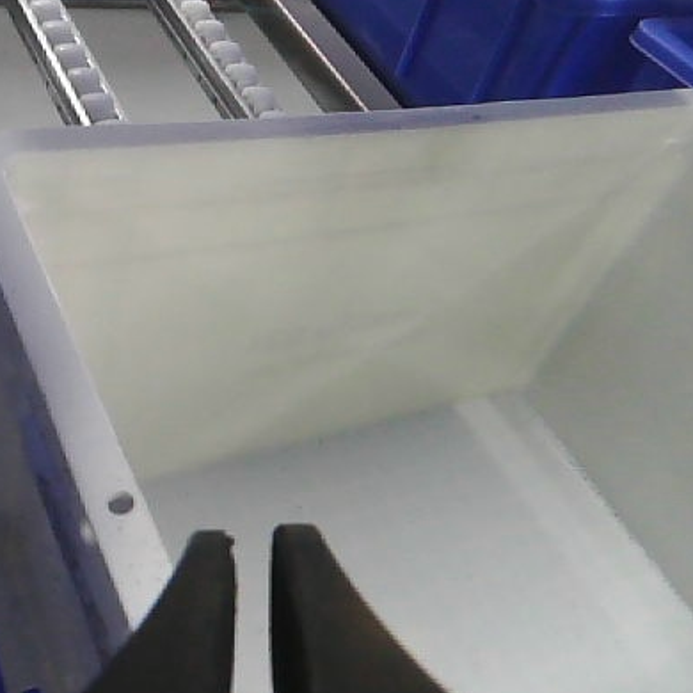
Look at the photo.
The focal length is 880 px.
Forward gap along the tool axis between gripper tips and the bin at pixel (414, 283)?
Roughly 31.3 centimetres.

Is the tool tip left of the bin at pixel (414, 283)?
Yes.

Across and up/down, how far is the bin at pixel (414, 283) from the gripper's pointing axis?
Right: 8.5 centimetres, down: 4.7 centimetres.

